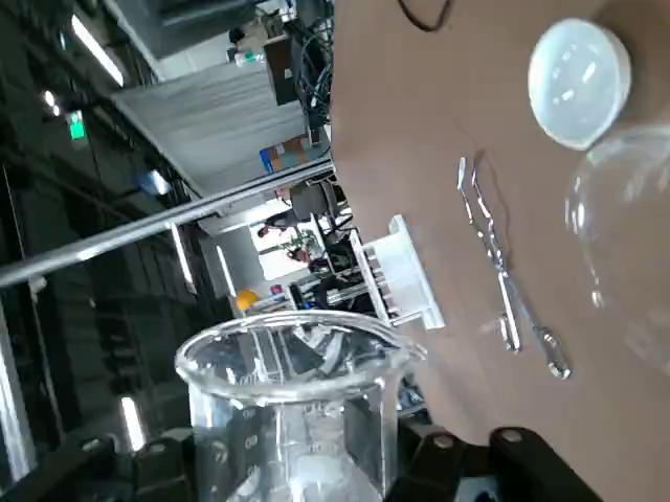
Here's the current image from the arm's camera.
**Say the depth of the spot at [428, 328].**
0.85 m.

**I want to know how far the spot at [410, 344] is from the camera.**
0.14 m.

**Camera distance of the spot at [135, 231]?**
1.26 m.

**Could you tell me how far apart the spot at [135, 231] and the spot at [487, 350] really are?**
1.11 m.

